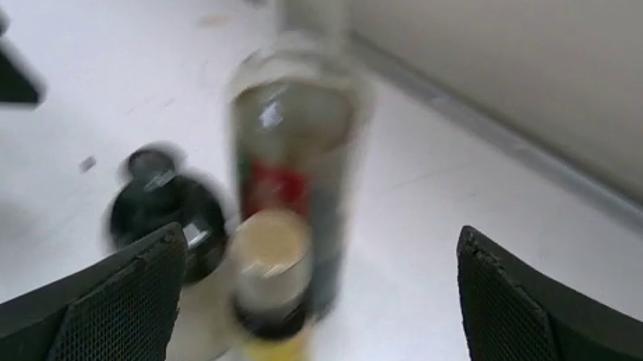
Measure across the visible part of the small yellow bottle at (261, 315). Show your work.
True size: about 3.1 cm
Edge pixels: (235, 315), (307, 315)
Size in the image = 307 - 235 = 72 px
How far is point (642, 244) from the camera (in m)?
0.414
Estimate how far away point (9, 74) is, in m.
0.284
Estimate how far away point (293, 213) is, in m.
0.252
